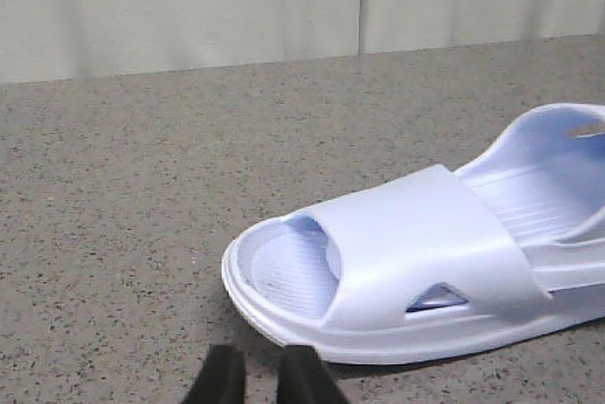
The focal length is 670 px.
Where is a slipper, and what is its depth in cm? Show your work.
Pixel: (568, 228)
Edges: (455, 172), (503, 345)
Size in the image = √((503 - 455)² + (345 - 172)²) = 180 px
True size ≈ 8.4 cm
Depth = focal length · true size / size in the image = 670 · 8.4 / 180 = 31.3 cm
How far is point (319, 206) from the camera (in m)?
0.333
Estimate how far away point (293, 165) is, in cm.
45.5
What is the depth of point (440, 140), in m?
0.487
